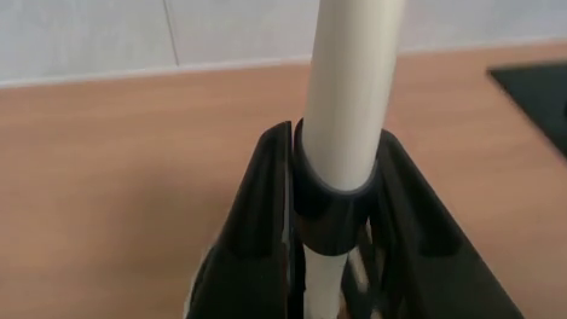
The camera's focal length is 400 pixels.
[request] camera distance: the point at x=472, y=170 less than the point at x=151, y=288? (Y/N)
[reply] N
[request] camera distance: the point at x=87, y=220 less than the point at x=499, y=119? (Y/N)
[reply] Y
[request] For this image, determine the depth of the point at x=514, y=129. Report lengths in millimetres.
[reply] 552
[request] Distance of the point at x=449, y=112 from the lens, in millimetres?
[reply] 572
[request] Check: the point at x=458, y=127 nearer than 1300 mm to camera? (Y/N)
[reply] Y
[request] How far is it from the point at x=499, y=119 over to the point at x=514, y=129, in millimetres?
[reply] 26
